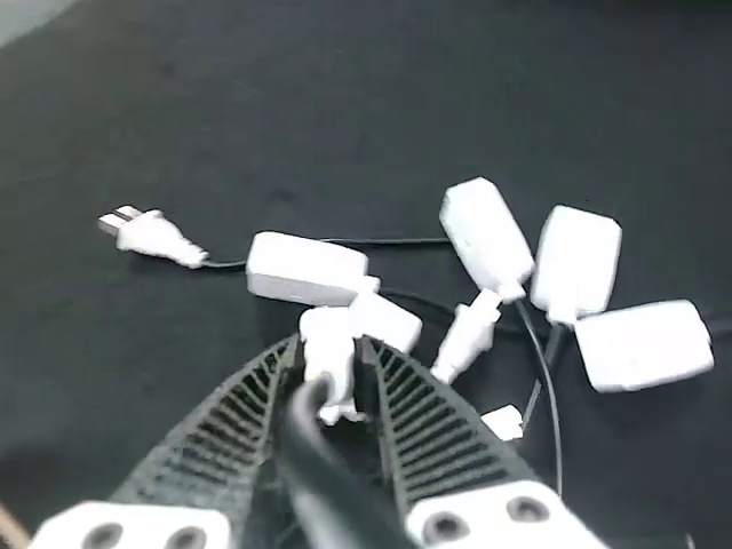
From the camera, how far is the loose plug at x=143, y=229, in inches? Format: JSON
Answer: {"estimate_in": 9.9}
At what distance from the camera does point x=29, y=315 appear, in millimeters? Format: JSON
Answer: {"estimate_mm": 245}
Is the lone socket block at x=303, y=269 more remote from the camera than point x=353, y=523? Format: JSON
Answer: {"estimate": true}
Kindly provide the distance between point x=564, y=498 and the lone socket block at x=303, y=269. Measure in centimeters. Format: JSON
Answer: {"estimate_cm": 13.6}
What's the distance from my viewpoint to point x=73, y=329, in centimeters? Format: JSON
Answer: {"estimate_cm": 24.0}
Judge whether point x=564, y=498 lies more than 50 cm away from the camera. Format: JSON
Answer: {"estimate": false}
